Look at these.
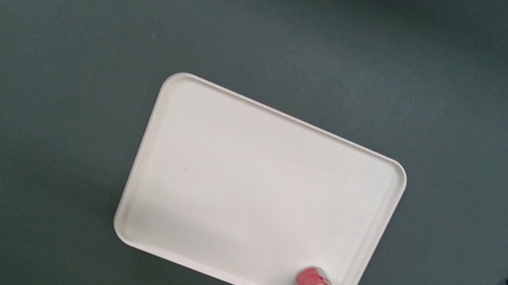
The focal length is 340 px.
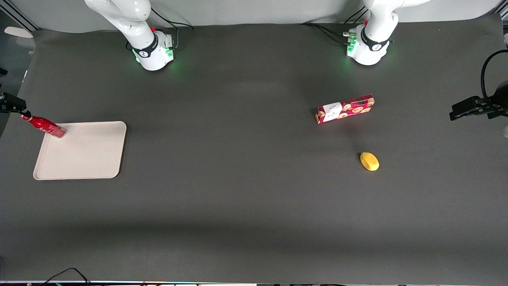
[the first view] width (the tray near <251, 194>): 0.263 m
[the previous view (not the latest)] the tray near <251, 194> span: 0.380 m
